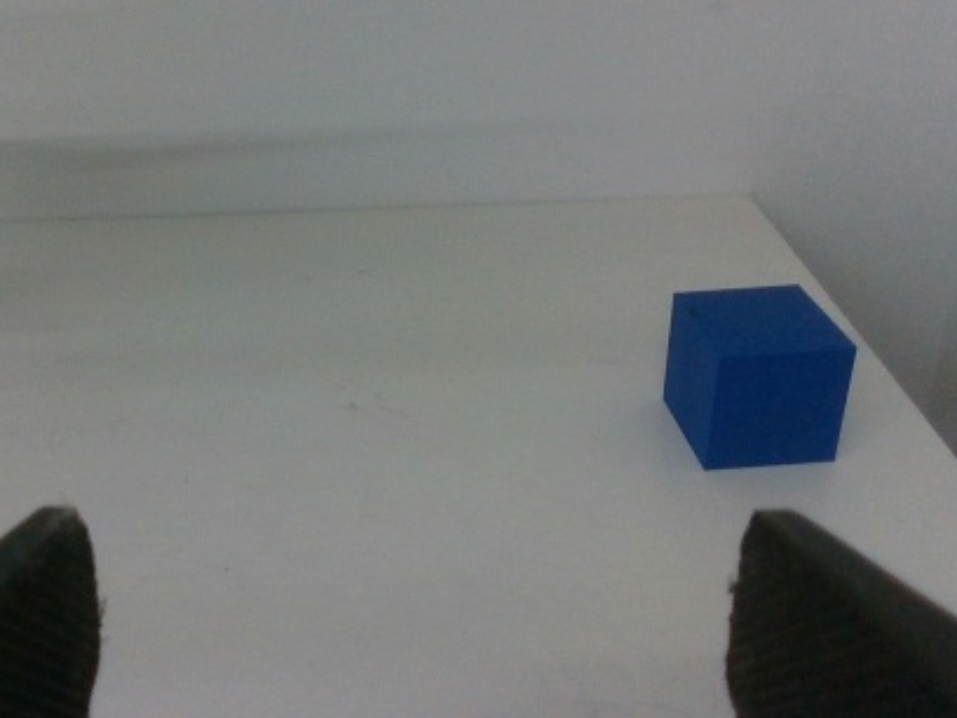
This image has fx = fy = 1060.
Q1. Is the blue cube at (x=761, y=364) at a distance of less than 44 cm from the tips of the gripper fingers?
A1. yep

